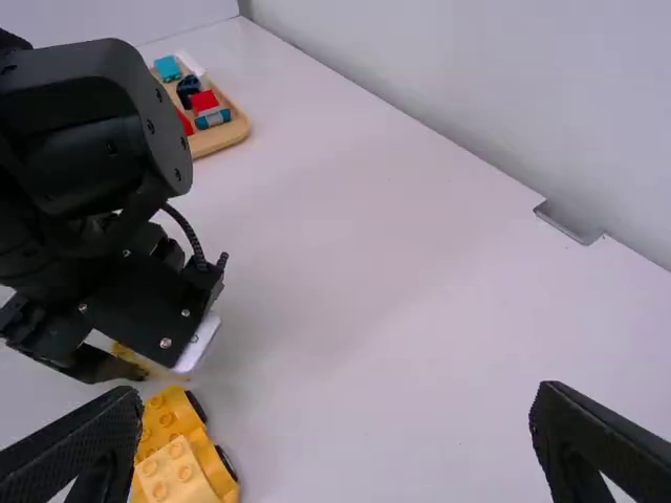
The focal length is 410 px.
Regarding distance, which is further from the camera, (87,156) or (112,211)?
(112,211)

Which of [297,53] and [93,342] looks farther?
[297,53]

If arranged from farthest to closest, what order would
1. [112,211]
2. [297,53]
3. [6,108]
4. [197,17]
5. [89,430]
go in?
1. [197,17]
2. [297,53]
3. [112,211]
4. [6,108]
5. [89,430]

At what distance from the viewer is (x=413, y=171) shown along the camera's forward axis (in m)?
0.484

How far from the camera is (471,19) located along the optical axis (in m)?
0.445

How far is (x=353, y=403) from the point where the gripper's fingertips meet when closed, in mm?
224

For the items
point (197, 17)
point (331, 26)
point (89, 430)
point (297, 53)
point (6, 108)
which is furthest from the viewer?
point (197, 17)

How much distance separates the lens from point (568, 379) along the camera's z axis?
0.311 m

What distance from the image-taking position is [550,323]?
34.4 centimetres

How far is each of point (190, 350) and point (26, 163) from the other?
11.9 cm

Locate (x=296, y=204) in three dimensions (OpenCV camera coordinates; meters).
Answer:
(-0.045, -0.057, 0.452)

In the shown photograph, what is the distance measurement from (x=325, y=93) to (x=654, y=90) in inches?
15.95

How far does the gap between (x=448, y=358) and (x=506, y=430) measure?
64mm

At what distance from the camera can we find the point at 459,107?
0.514 m

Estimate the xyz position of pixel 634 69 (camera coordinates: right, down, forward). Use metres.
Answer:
(0.250, -0.157, 0.342)

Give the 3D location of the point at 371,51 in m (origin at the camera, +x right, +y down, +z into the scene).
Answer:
(0.051, -0.301, 0.602)

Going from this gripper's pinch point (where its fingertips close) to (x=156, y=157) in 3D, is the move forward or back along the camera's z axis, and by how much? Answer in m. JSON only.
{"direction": "forward", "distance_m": 0.078}

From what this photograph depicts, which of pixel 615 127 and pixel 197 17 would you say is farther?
pixel 197 17

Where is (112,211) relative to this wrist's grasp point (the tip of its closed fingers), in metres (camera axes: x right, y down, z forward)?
(-0.105, -0.056, 0.095)

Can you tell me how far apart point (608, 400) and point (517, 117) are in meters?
0.303

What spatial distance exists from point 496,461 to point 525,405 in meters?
0.049

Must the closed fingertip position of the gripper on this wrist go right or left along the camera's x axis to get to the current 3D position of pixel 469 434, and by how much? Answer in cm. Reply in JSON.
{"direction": "right", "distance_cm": 9.2}

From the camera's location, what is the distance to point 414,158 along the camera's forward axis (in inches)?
19.64

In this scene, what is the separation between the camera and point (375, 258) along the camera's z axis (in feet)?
1.304

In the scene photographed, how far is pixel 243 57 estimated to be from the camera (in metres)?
0.706

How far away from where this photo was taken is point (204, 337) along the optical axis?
9.21 inches

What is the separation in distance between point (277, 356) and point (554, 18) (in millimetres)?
393
